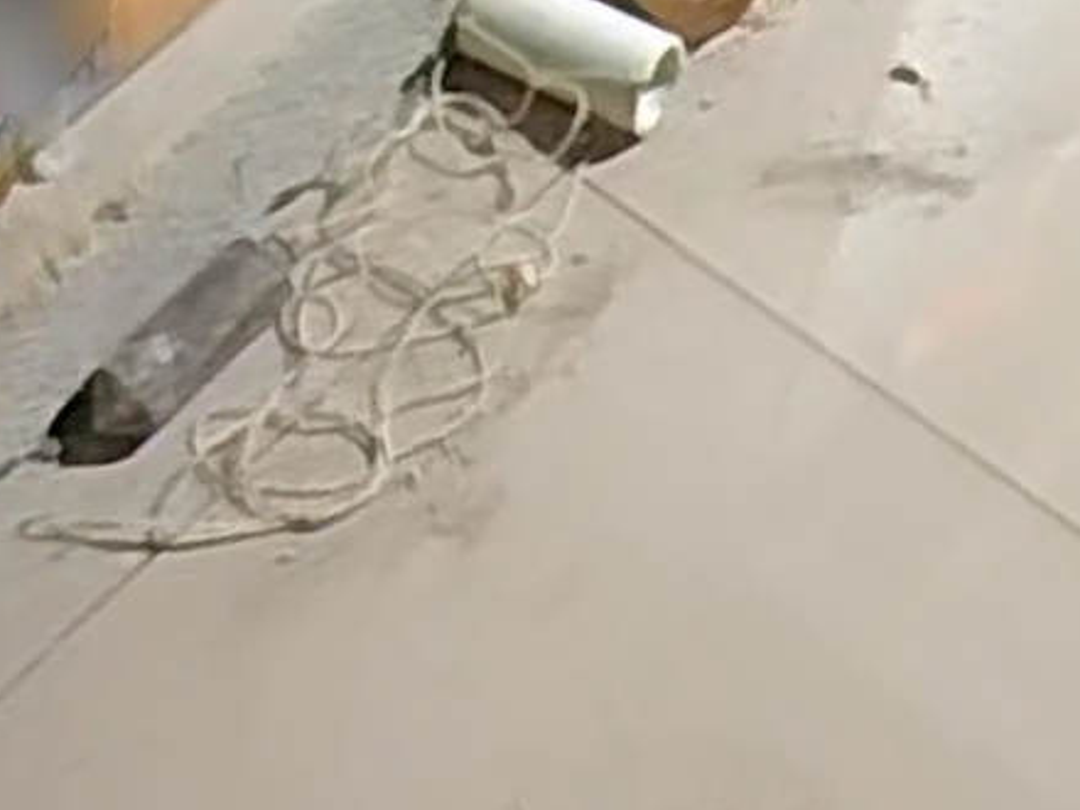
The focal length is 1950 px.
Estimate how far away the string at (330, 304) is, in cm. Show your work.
Edges: (101, 551), (588, 121)
True size ≈ 19.4 cm
Size in the image = √((588 − 101)² + (551 − 121)²) = 650 px
Distance = focal length × true size ÷ size in the image = 1950 × 19.4 ÷ 650 = 58.2 cm
